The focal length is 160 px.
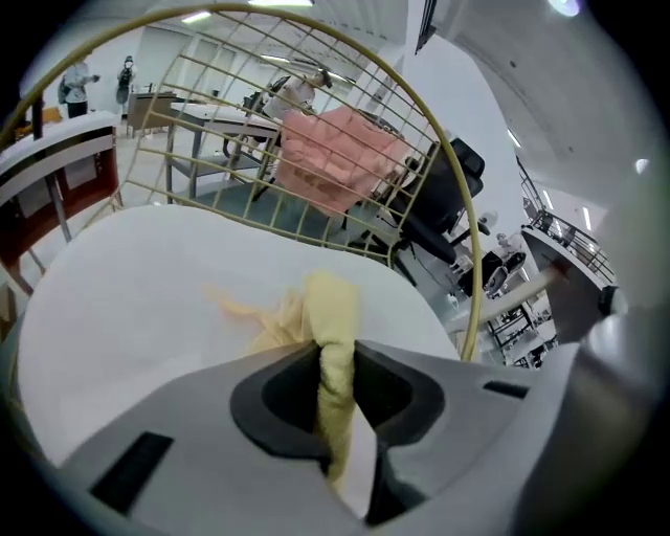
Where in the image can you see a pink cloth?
(336, 157)

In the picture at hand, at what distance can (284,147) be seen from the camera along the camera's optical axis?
695 millimetres

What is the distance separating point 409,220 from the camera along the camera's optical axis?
2.574ft

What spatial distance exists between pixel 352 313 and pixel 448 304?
2.001m

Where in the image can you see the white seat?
(114, 305)

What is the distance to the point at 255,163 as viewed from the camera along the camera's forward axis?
109.3 cm

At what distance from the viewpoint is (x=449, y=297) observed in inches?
66.88

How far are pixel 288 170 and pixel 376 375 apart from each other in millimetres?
947

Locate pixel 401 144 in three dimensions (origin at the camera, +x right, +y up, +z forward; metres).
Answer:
(0.497, 0.883, 0.946)

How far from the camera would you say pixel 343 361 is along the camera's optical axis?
0.091 meters

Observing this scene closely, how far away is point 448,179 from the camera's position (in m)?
0.959

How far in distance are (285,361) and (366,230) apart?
141.6 cm

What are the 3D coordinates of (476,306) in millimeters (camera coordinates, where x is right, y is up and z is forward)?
(203, -60, 175)

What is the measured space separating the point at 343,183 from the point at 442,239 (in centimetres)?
76.0

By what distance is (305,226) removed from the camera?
42.61 inches

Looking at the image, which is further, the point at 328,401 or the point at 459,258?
the point at 459,258

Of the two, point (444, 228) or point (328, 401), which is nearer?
point (328, 401)

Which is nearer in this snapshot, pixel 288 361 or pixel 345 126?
pixel 288 361

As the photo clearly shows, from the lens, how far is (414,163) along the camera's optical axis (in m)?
0.728
